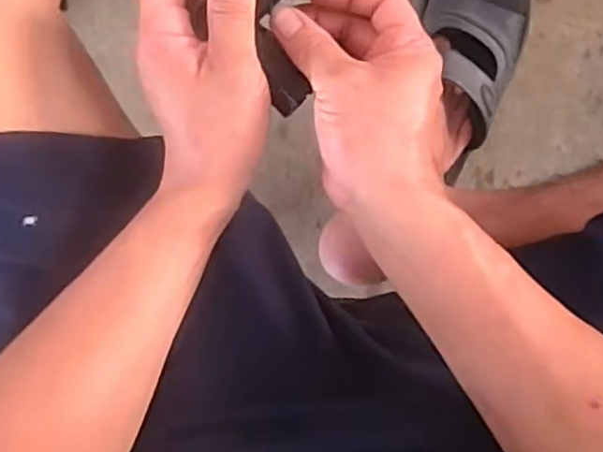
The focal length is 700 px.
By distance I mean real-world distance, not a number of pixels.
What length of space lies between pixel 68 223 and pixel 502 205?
1.006ft

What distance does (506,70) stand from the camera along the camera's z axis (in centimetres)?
65.3

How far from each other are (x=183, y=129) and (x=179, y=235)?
0.058 m

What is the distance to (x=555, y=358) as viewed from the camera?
341 millimetres

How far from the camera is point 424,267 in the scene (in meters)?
0.369

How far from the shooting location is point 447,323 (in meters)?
0.377

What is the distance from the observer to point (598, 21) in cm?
68.4

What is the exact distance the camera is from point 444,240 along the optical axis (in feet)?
1.168

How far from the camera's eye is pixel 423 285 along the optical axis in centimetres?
37.6

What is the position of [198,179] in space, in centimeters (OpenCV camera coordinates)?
(-5.4, -2.7, 38.8)

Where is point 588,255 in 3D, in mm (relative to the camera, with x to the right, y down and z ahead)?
(189, 19, 445)

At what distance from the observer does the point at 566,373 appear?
0.338 meters

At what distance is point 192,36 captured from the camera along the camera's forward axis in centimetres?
38.5

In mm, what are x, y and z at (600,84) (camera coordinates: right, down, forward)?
(315, -149, 696)
